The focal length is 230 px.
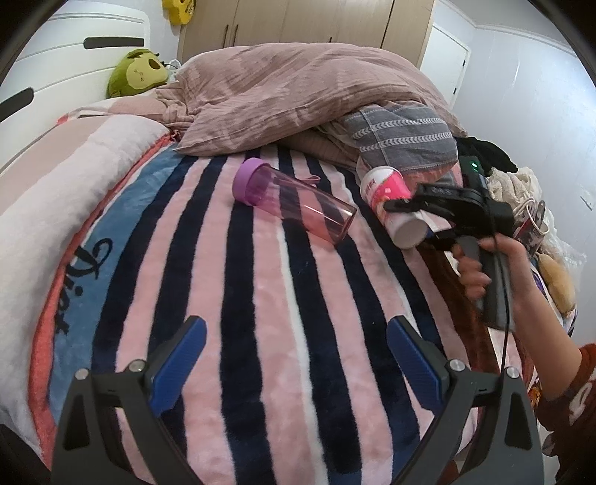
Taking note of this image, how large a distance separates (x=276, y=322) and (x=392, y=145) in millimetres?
396

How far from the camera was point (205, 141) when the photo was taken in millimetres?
397

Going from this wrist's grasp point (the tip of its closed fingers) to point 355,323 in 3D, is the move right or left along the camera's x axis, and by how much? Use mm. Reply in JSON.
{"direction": "right", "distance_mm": 60}

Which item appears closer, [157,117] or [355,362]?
[355,362]

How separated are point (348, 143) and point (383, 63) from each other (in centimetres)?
30.8

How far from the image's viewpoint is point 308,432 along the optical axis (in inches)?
5.47

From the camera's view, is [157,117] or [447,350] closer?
[447,350]

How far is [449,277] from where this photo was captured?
292 mm

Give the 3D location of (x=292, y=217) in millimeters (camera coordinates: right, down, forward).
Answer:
(-7, -47, 309)

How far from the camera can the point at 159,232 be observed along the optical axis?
247mm

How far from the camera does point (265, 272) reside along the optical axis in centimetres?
24.4

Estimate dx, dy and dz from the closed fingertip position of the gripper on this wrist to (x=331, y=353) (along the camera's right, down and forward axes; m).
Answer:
(0.031, 0.057, 0.062)

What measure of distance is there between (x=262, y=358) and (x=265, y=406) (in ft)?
0.137

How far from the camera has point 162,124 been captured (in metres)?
0.442

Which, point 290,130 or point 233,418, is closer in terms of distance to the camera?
point 233,418

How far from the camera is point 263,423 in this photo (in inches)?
5.44

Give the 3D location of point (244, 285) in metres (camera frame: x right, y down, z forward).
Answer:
(-0.053, 0.034, 0.225)

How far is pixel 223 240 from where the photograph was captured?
26.4cm

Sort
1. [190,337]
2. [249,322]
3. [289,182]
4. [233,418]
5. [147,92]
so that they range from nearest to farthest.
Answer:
1. [190,337]
2. [233,418]
3. [249,322]
4. [289,182]
5. [147,92]

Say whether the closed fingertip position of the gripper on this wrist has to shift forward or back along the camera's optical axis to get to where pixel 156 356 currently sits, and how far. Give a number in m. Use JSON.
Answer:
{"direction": "back", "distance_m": 0.063}

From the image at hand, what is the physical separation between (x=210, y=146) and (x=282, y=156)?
17.1 cm

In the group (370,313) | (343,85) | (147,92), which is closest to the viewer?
(370,313)

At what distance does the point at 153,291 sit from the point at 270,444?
0.577ft

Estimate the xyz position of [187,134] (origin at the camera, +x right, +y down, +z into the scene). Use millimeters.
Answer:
(-226, -244, 388)

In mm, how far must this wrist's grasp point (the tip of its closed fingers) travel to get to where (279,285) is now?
107

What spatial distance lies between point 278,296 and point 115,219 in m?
0.248

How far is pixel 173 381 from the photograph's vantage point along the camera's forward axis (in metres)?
0.067
